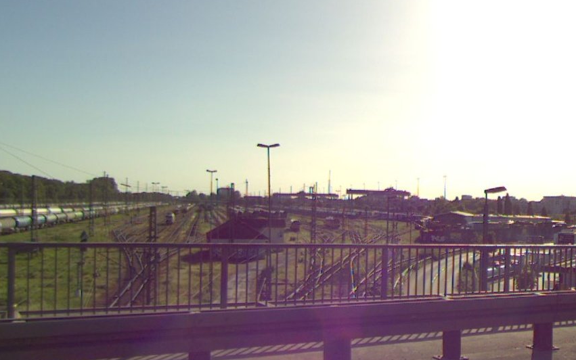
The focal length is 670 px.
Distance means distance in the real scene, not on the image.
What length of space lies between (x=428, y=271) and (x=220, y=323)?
5063 millimetres

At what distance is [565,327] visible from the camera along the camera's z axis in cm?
827

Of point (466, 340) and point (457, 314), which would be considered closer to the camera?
point (457, 314)

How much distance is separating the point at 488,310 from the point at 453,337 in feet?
1.58

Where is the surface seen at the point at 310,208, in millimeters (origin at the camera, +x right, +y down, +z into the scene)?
(2193, 2479, 60813)

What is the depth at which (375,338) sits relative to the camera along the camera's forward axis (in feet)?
24.6

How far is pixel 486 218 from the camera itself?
76.3 ft

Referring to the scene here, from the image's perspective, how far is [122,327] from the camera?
538cm

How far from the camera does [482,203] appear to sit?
23.5 m

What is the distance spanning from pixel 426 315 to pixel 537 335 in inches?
68.4

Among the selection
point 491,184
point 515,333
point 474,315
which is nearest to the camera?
point 474,315

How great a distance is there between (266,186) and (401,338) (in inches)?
1049

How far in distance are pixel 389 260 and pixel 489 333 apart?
2.23 meters

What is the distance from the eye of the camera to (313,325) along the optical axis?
233 inches

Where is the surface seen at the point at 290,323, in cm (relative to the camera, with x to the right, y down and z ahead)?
(4, 120, 583)

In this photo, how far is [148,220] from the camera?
41.9 metres

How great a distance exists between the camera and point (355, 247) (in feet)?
31.1

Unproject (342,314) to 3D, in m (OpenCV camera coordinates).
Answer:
(0.50, 1.18, 6.06)

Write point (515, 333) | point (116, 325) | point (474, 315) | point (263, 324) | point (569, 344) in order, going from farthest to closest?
point (515, 333), point (569, 344), point (474, 315), point (263, 324), point (116, 325)

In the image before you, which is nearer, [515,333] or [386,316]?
[386,316]

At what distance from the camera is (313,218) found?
60776mm

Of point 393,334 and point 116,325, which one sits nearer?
point 116,325

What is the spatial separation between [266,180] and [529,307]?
2738cm
